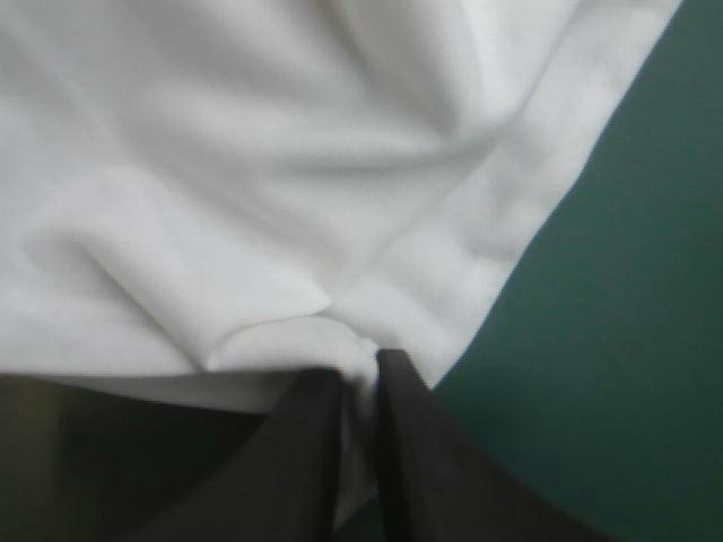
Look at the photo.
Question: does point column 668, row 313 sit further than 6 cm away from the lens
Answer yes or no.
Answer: Yes

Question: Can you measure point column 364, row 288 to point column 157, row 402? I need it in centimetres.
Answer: About 4.6 cm

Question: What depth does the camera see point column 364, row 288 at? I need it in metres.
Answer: About 0.116 m

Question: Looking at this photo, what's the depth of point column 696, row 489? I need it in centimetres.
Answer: About 12.6 cm

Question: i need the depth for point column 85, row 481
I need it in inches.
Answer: About 4.3 in

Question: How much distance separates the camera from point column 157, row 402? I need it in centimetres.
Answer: About 11.0 cm

